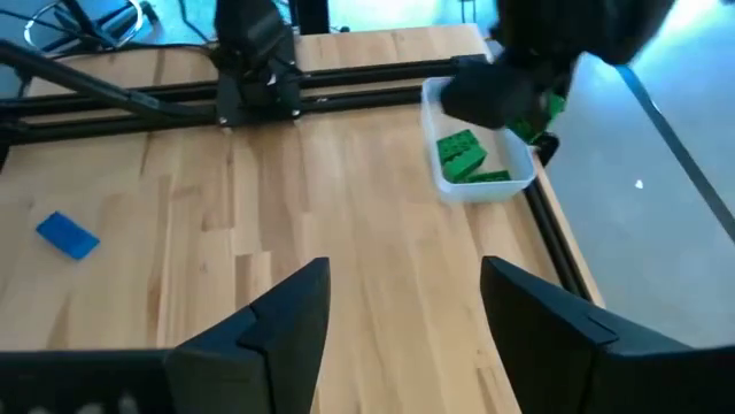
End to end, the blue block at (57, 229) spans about 6.8 centimeters.
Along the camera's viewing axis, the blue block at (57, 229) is 45.9 centimeters out.
